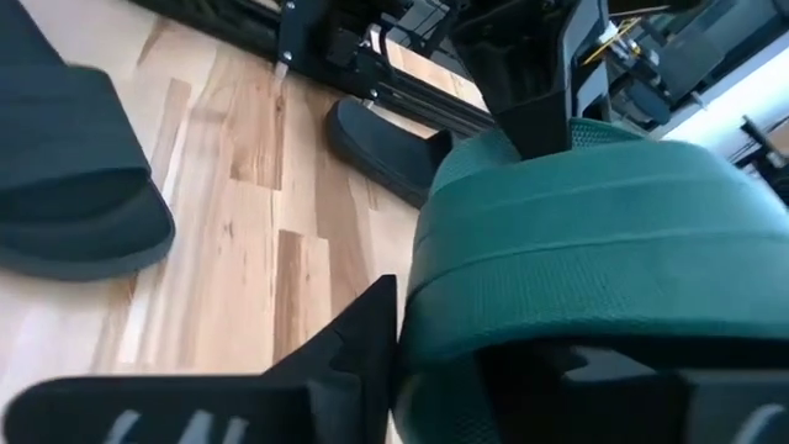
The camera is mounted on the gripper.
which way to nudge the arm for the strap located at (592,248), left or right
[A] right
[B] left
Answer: A
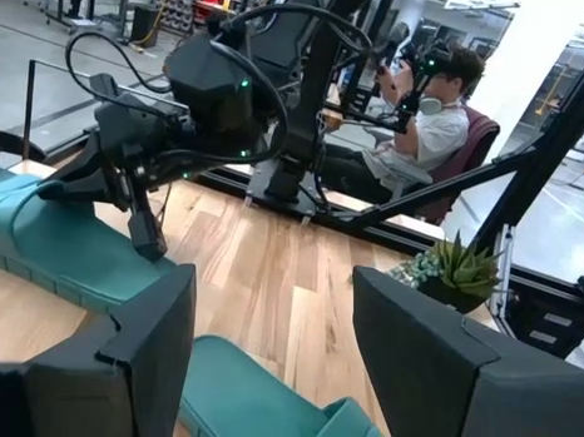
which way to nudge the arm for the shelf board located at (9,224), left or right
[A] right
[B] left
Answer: B
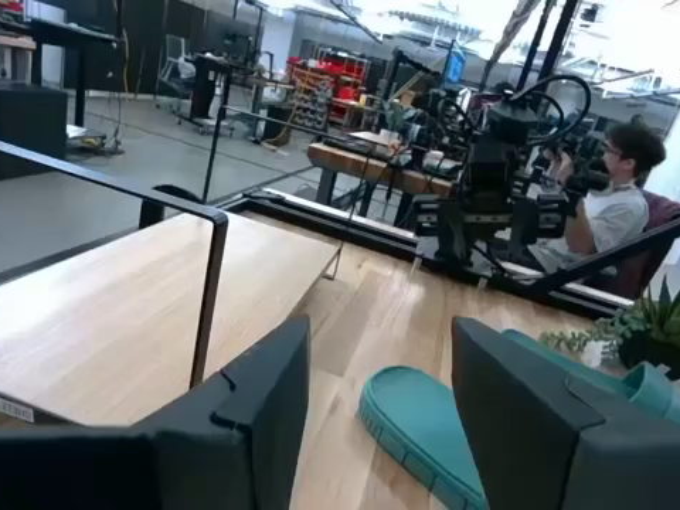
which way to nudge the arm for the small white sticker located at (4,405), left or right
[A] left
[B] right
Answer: A
